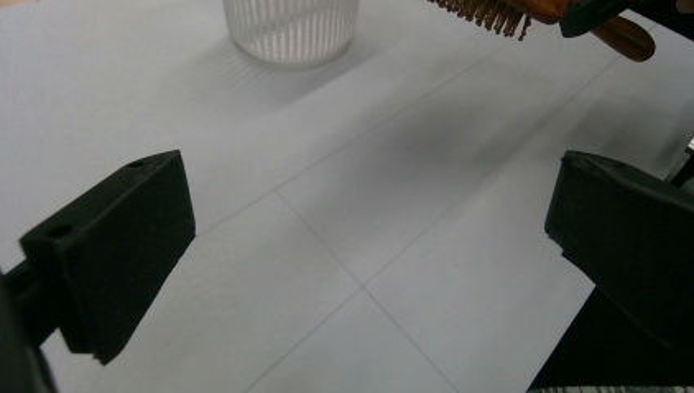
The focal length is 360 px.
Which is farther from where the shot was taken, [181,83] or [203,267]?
[181,83]

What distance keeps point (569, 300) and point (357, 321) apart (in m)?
0.150

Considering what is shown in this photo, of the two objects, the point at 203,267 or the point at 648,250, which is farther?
the point at 203,267

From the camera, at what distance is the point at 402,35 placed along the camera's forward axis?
1.246ft

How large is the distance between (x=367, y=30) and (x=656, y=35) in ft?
1.319

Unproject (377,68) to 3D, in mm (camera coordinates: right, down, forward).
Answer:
(30, -124, 346)

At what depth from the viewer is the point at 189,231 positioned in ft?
0.290

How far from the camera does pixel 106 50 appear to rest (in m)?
0.305

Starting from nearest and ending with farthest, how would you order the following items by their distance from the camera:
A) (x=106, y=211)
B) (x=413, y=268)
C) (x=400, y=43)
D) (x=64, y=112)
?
(x=106, y=211), (x=413, y=268), (x=64, y=112), (x=400, y=43)

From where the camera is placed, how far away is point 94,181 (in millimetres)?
238

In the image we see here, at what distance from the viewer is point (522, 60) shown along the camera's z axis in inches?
15.33

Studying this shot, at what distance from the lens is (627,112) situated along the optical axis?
0.368 m

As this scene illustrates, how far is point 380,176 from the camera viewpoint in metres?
0.276

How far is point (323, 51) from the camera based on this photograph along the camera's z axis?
12.83 inches

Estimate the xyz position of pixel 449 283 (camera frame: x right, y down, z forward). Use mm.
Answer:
(68, 58, 237)

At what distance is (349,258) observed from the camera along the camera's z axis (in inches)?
9.29

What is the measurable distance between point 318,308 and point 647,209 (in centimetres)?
18.0

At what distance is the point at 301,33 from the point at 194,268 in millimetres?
206

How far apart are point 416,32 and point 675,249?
0.377 metres

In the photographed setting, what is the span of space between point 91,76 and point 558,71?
1.483ft

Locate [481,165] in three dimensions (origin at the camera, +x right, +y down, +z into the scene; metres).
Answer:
(0.112, -0.026, 0.298)

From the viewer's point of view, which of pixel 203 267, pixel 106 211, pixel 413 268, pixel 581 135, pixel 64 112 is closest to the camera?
pixel 106 211

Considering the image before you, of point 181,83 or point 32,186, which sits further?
point 181,83
